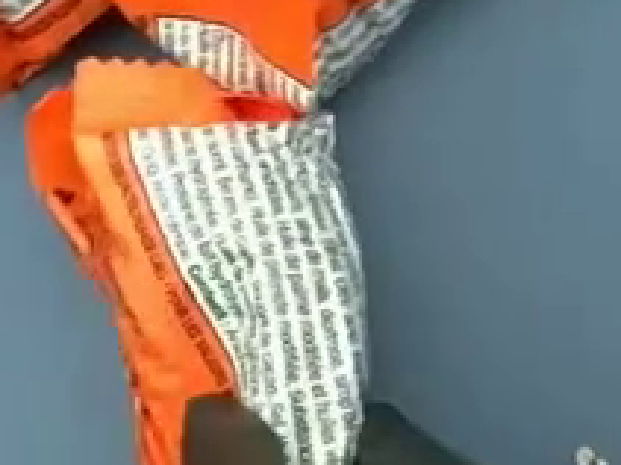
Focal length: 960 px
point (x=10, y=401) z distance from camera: 0.111 m.
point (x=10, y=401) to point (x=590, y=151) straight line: 0.072 m.
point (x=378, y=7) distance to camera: 0.118 m.
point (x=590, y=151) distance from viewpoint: 0.107 m.
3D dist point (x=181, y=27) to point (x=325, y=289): 0.036 m.
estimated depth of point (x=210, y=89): 0.109 m.
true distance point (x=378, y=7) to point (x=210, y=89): 0.024 m.
